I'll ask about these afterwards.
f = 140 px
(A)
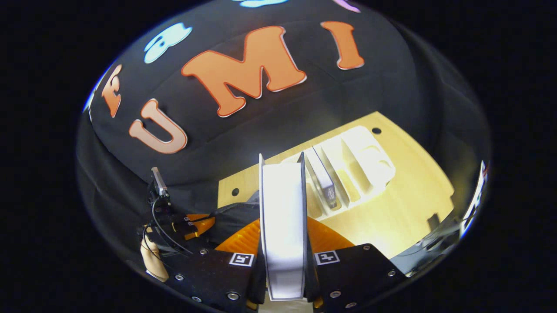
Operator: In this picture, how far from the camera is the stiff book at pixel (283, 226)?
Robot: 4.2 inches
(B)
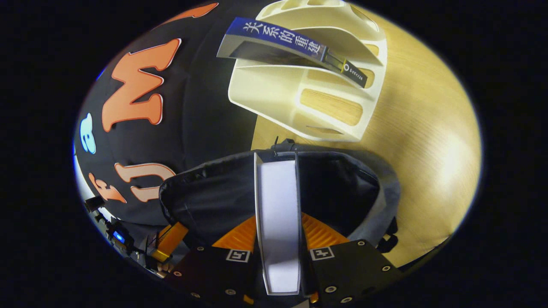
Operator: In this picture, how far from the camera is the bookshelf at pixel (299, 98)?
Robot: 13.1 inches
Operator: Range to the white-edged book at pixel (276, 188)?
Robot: 4.5 inches
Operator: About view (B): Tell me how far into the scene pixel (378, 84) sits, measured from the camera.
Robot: 6.2 inches
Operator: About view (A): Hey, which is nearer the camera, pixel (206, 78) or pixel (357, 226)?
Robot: Pixel (206, 78)
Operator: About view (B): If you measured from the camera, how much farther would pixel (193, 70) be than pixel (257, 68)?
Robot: 2.3 inches
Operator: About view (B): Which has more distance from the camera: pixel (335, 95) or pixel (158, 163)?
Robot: Pixel (158, 163)
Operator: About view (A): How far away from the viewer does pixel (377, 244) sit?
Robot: 12.9 inches
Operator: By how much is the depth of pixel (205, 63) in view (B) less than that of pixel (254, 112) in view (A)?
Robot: 8.1 inches
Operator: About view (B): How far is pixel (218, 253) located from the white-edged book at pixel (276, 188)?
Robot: 3.0 inches
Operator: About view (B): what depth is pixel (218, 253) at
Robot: 2.4 inches
